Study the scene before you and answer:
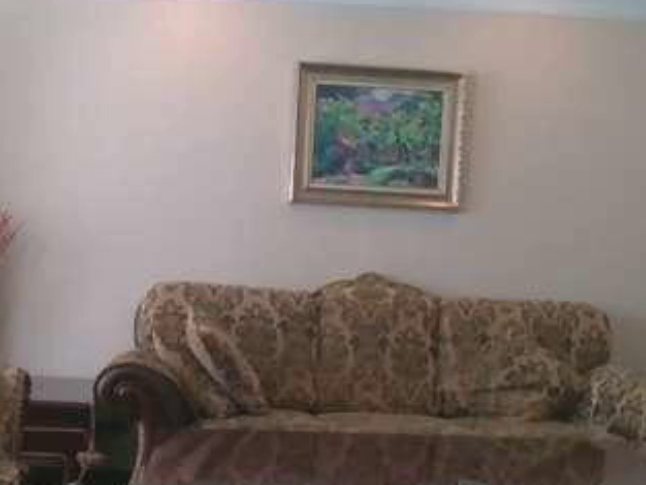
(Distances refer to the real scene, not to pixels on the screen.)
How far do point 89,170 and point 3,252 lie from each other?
532mm

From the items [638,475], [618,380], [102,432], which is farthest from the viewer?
[618,380]

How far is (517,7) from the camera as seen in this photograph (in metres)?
3.947

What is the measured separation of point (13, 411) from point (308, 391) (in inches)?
57.24

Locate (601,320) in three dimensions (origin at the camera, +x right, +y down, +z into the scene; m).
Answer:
(1.170, 0.342, 3.586)

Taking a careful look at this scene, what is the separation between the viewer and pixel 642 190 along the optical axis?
3979 millimetres

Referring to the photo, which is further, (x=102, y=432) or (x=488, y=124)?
(x=488, y=124)

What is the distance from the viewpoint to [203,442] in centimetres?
213.0

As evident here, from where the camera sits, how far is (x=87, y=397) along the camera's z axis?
2841 mm

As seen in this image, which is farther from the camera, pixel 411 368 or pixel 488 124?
pixel 488 124

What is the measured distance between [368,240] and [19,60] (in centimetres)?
175.3

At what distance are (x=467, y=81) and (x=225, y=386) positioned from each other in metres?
1.882

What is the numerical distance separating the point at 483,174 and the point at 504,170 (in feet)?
0.323

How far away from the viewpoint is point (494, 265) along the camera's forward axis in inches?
151.15

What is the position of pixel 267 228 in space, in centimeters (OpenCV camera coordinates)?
(-25.9, -5.9, 368.5)

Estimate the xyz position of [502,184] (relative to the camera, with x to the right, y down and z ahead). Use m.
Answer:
(0.807, -0.254, 3.874)

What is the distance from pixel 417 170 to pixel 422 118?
234 mm

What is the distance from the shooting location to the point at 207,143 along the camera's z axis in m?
3.669

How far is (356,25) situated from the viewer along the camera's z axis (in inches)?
150.47

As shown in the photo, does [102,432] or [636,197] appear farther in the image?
[636,197]

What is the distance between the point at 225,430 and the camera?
92.57 inches

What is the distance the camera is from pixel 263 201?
3691 millimetres

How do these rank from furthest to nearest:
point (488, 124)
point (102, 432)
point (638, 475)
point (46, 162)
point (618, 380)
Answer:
point (488, 124), point (46, 162), point (618, 380), point (102, 432), point (638, 475)
